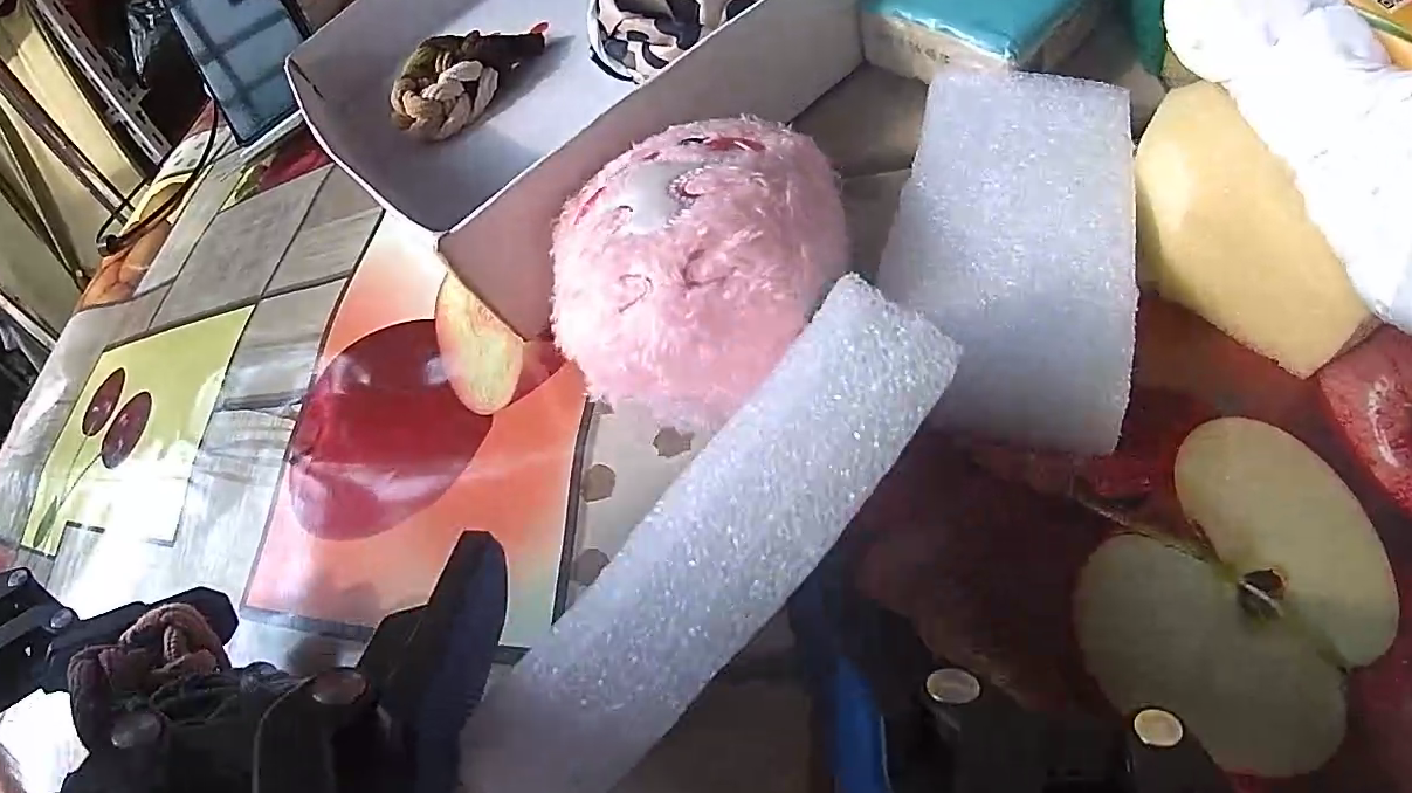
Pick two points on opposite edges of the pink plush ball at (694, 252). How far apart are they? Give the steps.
True span ≈ 6.4 cm
Endpoints: (591, 394), (786, 128)
Span in the image = sqrt((786 - 591)^2 + (394 - 128)^2) = 330 px
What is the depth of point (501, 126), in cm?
25.0
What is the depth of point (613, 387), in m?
0.128
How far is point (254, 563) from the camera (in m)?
0.184
